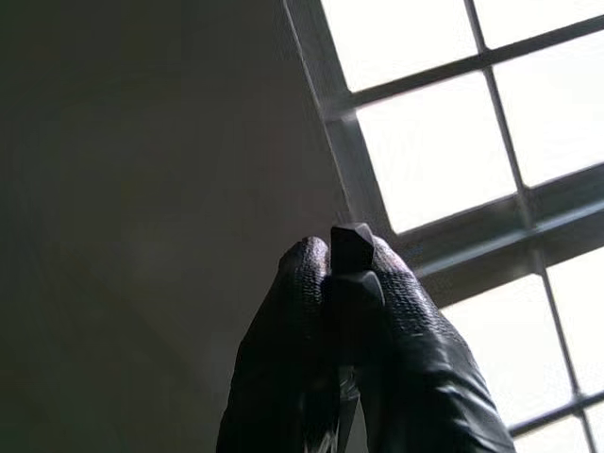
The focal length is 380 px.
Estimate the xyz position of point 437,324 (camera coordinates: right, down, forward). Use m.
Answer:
(0.022, 0.017, 0.064)

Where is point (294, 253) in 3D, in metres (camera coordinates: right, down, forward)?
(-0.002, 0.007, 0.087)

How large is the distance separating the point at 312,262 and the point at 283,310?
0.015 m

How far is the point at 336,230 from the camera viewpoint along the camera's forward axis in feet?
0.277

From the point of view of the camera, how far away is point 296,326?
66mm

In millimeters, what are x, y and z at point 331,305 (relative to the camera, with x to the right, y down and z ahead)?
(5, 16, 72)

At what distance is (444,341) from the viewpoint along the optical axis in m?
0.061

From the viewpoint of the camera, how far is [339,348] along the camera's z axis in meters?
0.068

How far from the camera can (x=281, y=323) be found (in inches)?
2.62

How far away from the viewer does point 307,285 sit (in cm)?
7.3

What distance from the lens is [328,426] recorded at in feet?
0.209

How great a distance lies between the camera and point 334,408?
0.065m

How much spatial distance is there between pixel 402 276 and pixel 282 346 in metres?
0.026

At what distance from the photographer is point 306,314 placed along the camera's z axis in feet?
0.222
